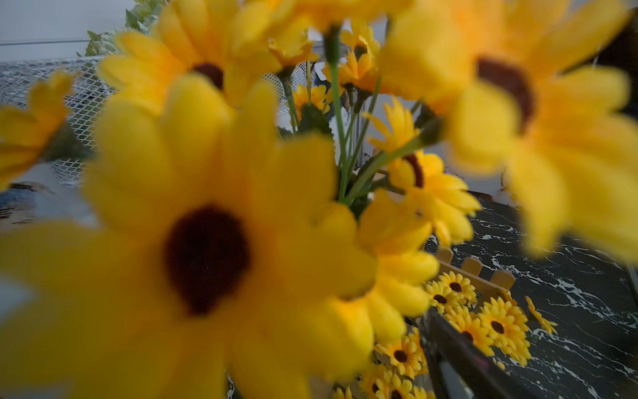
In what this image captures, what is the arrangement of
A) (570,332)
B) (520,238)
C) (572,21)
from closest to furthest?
1. (572,21)
2. (570,332)
3. (520,238)

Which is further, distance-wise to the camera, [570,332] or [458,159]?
[570,332]

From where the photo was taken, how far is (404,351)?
0.725 feet

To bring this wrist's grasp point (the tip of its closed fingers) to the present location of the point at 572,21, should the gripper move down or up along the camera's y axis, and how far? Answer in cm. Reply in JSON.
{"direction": "up", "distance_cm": 9.9}

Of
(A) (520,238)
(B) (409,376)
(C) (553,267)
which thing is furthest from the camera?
(A) (520,238)

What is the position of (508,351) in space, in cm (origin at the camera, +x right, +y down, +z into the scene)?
(18.4, 13.7, 20.8)

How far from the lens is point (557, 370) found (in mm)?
346

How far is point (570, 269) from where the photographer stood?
484 mm

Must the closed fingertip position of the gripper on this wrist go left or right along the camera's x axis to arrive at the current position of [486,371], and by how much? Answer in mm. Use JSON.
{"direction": "right", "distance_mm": 51}

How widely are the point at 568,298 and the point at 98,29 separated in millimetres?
885

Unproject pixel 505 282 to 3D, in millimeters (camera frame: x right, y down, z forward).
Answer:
(259, 109, 298)

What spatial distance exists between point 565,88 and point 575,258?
27.78 inches

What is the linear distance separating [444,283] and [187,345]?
11.30 inches

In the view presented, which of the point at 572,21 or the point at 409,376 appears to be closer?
the point at 572,21

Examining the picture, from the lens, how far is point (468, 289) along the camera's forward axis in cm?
26.0

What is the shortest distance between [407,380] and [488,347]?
0.081 meters

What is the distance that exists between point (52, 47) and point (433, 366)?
1.500 ft

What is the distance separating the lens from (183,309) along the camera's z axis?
74 mm

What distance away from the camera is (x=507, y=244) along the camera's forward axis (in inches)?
21.69

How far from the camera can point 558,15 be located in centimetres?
6.9

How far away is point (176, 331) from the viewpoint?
7.1cm

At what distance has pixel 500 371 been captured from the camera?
65 millimetres

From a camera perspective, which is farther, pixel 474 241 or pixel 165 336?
pixel 474 241

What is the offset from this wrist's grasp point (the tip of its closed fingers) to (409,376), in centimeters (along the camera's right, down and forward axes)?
(8.8, 10.3, 10.5)

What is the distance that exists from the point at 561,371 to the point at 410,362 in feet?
1.121

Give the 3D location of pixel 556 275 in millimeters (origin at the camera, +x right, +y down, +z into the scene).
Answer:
(522, 161, 476)

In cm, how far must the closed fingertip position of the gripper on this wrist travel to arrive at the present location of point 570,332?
56.5
